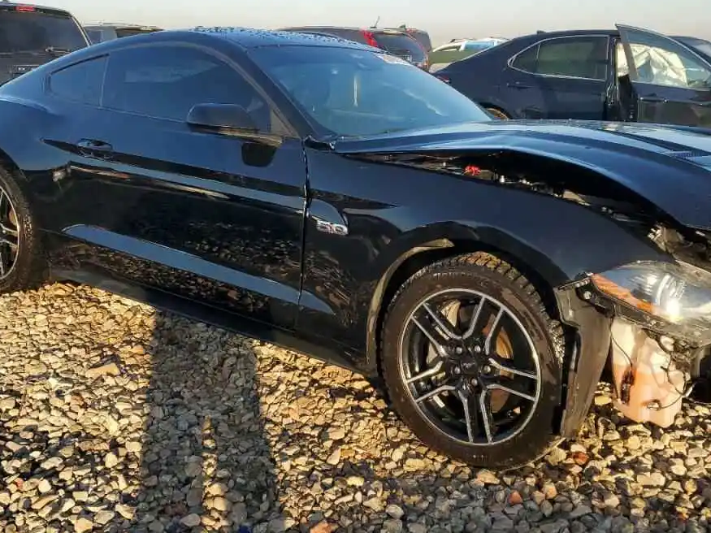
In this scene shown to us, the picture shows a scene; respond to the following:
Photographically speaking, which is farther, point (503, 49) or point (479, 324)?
point (503, 49)

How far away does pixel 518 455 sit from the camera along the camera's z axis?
251cm

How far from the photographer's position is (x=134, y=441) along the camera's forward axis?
9.33 ft

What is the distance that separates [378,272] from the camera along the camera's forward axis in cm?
271

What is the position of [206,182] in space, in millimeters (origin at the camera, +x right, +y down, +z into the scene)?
(-647, -367, 3116)

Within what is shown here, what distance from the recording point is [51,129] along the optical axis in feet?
12.4

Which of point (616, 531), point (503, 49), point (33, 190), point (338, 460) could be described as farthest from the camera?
point (503, 49)

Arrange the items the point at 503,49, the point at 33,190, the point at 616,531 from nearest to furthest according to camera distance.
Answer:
the point at 616,531
the point at 33,190
the point at 503,49

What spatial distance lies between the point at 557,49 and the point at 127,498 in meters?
5.97

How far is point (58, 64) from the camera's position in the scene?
400 centimetres

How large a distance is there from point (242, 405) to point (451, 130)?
1.50 meters

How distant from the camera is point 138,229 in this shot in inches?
135

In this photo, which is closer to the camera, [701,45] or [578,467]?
[578,467]

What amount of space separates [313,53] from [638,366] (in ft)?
6.98

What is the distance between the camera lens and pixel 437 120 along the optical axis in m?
3.48

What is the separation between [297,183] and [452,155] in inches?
25.5

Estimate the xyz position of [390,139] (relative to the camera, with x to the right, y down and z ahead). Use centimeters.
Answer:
(15, -53, 295)

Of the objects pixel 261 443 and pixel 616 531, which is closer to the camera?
pixel 616 531

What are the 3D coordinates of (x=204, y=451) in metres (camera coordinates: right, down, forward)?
(-0.58, 0.71, 2.77)

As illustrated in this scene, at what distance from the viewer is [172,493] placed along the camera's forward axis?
8.33 ft

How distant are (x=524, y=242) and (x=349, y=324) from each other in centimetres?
80

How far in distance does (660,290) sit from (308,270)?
1.32 m

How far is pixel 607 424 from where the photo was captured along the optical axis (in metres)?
2.92
